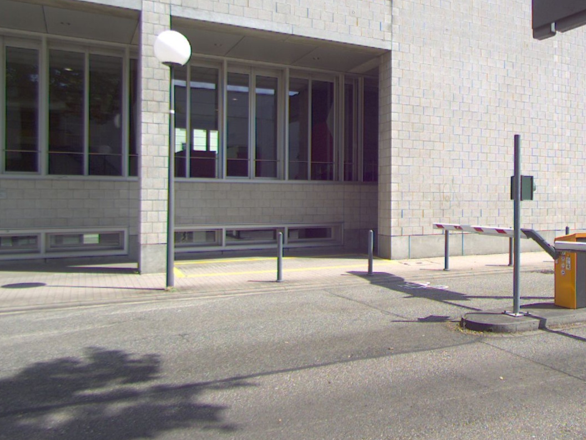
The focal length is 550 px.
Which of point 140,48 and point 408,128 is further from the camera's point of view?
point 408,128

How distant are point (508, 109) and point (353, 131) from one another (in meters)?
4.40

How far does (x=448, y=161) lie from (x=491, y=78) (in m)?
2.57

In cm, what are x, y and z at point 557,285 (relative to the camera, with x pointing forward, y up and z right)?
(653, -82, 335)

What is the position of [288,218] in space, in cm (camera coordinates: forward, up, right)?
(1467, 4, -7)

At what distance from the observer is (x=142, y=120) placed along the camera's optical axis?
10.8 m

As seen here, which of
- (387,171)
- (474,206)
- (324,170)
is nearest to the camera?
(387,171)

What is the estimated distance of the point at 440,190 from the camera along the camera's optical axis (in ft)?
43.3

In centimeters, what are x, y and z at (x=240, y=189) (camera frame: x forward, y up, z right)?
(1416, 73, -127)

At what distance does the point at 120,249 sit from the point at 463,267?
771cm

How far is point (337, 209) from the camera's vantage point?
15099mm

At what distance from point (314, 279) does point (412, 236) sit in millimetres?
4103

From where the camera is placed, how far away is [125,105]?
13.2 m

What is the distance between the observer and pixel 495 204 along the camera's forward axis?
1381 cm

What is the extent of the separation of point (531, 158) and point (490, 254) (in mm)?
3281

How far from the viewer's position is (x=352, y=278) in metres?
9.82

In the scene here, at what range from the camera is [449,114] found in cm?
1321

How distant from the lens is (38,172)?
1268cm

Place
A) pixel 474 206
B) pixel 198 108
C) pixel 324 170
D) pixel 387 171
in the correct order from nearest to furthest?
1. pixel 387 171
2. pixel 474 206
3. pixel 324 170
4. pixel 198 108

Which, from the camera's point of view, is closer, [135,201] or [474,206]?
[135,201]

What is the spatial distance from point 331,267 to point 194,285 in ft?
9.54

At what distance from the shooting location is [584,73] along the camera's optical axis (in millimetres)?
14803
